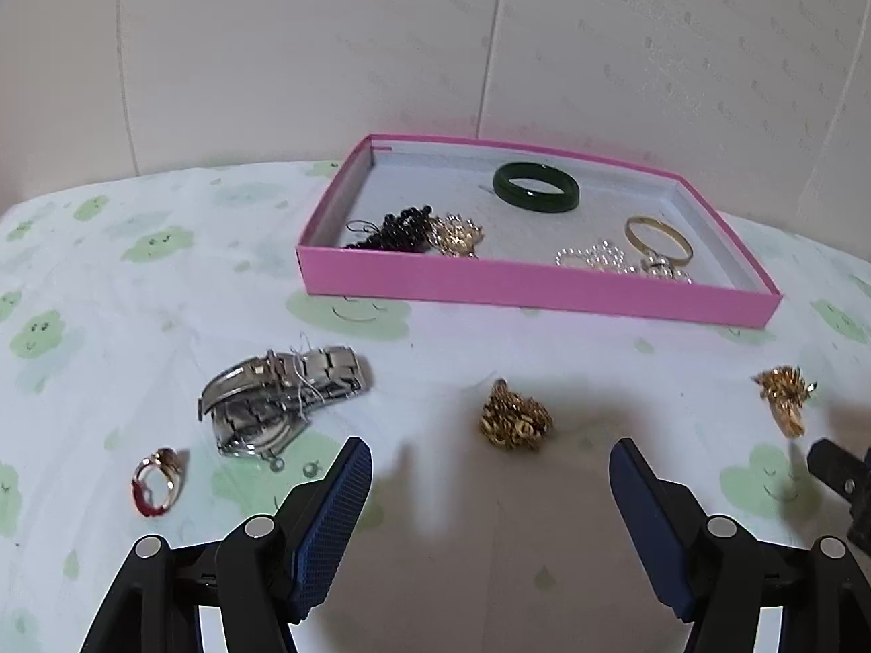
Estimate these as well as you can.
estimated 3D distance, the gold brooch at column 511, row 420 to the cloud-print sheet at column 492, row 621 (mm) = 79
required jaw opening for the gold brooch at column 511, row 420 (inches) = 1.1
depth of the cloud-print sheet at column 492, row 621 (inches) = 4.4
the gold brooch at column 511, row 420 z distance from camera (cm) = 16.4
